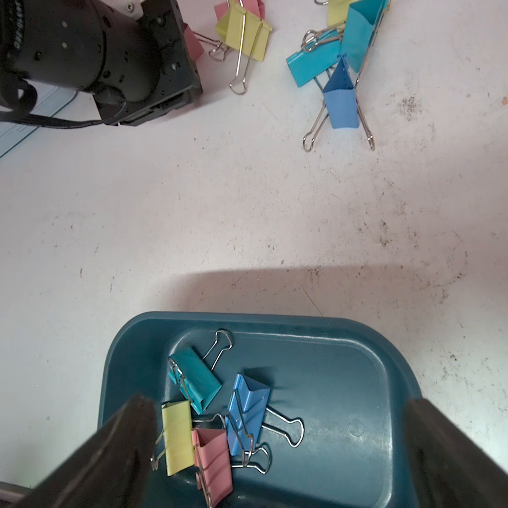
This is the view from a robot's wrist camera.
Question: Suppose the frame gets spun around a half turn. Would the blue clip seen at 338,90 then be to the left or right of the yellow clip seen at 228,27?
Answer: Left

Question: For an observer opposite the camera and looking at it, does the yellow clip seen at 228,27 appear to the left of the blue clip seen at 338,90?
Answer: No

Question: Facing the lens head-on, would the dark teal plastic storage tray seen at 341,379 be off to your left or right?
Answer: Left

